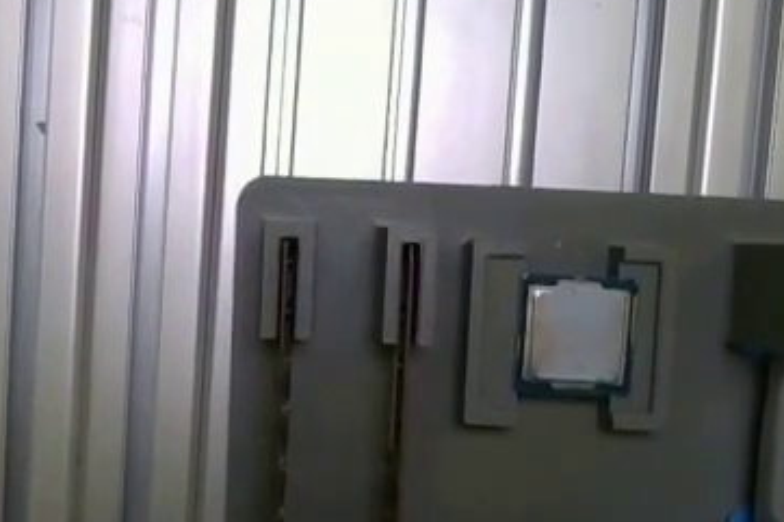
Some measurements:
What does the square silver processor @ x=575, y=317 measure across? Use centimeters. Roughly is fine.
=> My estimate is 3 cm.
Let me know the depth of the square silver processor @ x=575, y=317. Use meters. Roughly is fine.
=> Close to 0.26 m.
